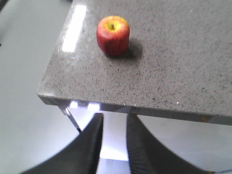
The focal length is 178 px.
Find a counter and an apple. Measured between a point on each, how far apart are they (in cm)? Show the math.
Counter: pixel (174, 72), depth ≈ 34.8 cm
Apple: pixel (113, 34), depth ≈ 32.0 cm
Difference in the image plane ≈ 13.6 cm
Depth difference = 34.8 - 32.0 = 2.8 cm
Total distance = √(difference in the image plane² + depth difference²) = √(13.6² + 2.8²) = 13.9 cm
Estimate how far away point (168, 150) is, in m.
0.07
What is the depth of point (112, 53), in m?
0.36
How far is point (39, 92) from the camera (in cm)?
33.2
